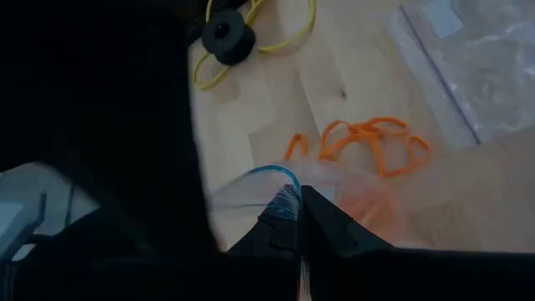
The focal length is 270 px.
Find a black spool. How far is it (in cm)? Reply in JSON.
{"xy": [229, 38], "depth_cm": 36.2}
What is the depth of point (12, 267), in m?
0.65
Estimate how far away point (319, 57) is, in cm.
31.7
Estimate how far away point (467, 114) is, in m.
0.22
